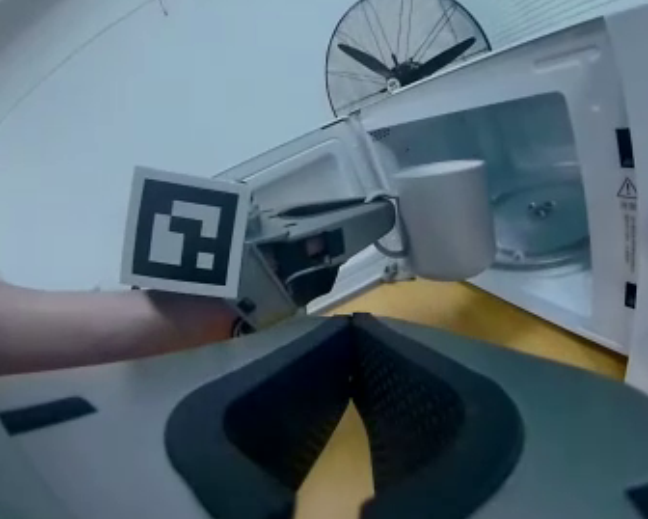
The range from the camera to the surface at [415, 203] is 226 millimeters.
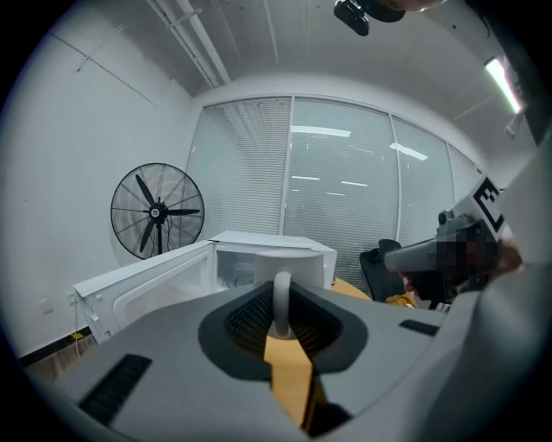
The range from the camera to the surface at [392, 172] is 980 millimeters.
